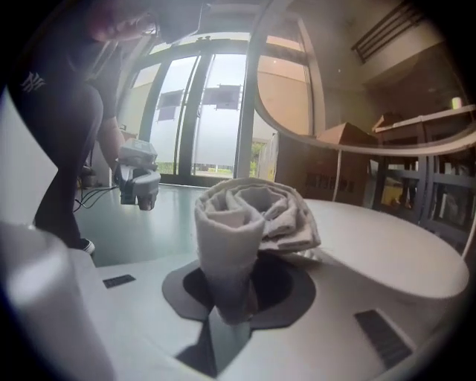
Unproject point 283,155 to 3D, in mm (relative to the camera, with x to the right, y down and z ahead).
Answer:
(202, -163, 501)

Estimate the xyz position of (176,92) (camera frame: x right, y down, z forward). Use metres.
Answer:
(-1.021, -1.553, 1.317)

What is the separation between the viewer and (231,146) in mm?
1473

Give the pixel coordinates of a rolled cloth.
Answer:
(248, 217)

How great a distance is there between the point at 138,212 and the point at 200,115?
4.851ft

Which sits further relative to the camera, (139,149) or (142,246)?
(142,246)

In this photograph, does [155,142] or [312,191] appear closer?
[312,191]

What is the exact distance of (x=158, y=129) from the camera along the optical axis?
55.39 inches

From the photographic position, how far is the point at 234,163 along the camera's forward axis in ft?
4.951

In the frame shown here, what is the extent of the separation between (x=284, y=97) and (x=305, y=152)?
5.186ft

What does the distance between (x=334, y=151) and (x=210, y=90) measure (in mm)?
1812

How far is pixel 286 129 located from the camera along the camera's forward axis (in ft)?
1.205

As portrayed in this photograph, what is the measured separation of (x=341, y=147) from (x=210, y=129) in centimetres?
151.0

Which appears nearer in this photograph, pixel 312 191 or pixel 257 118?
pixel 312 191

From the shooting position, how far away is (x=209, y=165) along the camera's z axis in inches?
59.36

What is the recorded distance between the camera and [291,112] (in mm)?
1430

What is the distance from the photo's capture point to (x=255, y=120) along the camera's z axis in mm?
1419

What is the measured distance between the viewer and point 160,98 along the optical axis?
1323mm
